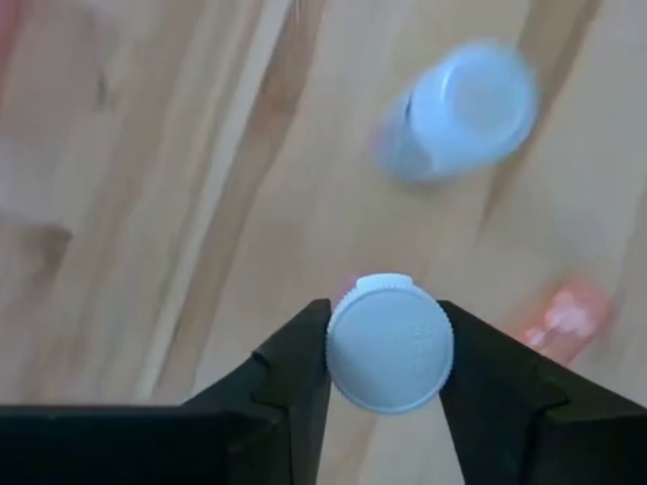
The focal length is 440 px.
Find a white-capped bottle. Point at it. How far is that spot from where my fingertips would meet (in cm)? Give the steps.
Where the fingertips would meet: at (390, 322), depth ≈ 11.0 cm
White-capped bottle: at (463, 109), depth ≈ 11.7 cm
Forward = object depth - fingertip depth = 11.7 - 11.0 = 0.7 cm
Right of the fingertips ≈ 2.0 cm
Down from the fingertips ≈ -5.6 cm
Straight-line distance = sqrt(forward^2 + right^2 + down^2) = sqrt(0.7^2 + 2.0^2 + (-5.6)^2) = 6.0 cm
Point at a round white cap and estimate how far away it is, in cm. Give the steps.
Position in the image: (390, 341)
Opposite edges: (389, 274), (389, 414)
Apparent size = 414 - 274 = 140 px
Actual size ≈ 2.7 cm
Depth = focal length * actual size / apparent size = 440 * 2.7 / 140 = 8.5 cm
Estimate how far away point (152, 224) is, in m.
0.163
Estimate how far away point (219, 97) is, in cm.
16.5
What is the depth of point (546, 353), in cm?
19.6
